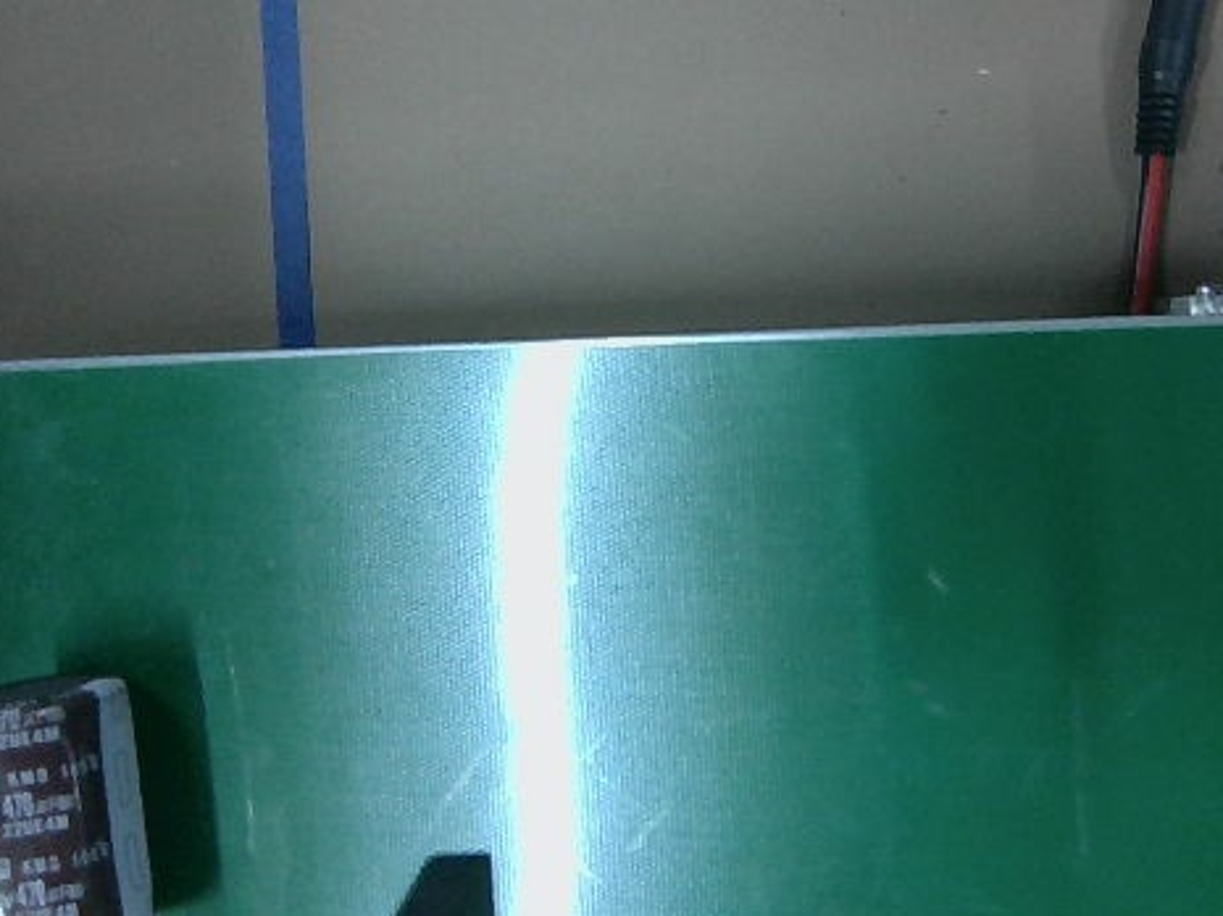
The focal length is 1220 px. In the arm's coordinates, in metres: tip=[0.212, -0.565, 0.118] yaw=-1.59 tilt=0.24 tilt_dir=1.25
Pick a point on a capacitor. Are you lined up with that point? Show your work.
Capacitor: pixel (43, 748)
Where the gripper would land: (903, 764)
Error right in the picture ≈ -0.154 m
Error up in the picture ≈ -0.001 m
Picture right, in the arm's axes = (cos(yaw), sin(yaw)) = (cos(-1.59), sin(-1.59)) = (-0.019, -1.000)
Picture up, in the arm's axes = (-sin(yaw), cos(yaw)) = (1.000, -0.019)
Move = error right × picture right + error up × picture up = -0.154 × (-0.019, -1.000) + (-0.001) × (1.000, -0.019) = (0.002, 0.154) m
Target = tip + move = (0.212, -0.565) + (0.002, 0.154) = (0.214, -0.411) m
Length of the move = √(0.002² + 0.154²) = 0.154 m
Lined up (within 0.02 m)? 0.154 ≥ 0.02, so no
